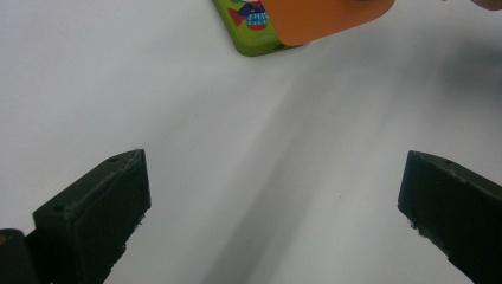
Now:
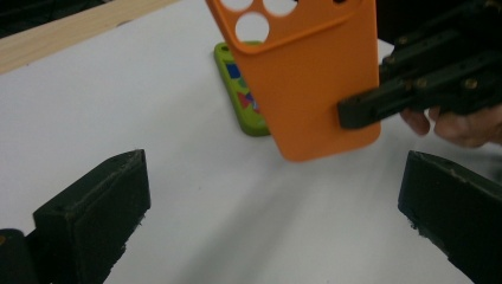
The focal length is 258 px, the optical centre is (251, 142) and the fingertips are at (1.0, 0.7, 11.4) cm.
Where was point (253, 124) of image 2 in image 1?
[250, 42]
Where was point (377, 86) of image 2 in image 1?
out of view
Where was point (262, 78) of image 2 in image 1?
out of view
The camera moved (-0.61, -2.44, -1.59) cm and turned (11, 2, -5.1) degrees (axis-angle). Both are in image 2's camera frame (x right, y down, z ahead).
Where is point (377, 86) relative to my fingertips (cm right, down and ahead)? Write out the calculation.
Match in image 1: out of view, so can't triangulate
Depth by eye ≈ 15.4 cm
Right of the camera = (x - centre x) * depth / focal length = (377 - 251) * 15.4 / 258 = 7.5 cm
Down from the camera = (y - centre y) * depth / focal length = (86 - 142) * 15.4 / 258 = -3.3 cm
From the fingertips = (right, down, depth) - fingertips = (7.5, -3.3, 15.4) - (1.0, 0.7, 11.4) = (6.5, -4.0, 4.0) cm
Between the fingers? no
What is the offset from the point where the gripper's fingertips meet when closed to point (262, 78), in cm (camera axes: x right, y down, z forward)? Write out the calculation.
Match in image 1: out of view, so can't triangulate
Depth by eye ≈ 14.0 cm
Right of the camera = (x - centre x) * depth / focal length = (262 - 251) * 14.0 / 258 = 0.6 cm
Down from the camera = (y - centre y) * depth / focal length = (78 - 142) * 14.0 / 258 = -3.5 cm
From the fingertips = (right, down, depth) - fingertips = (0.6, -3.5, 14.0) - (1.0, 0.7, 11.4) = (-0.4, -4.2, 2.6) cm
Between the fingers? no
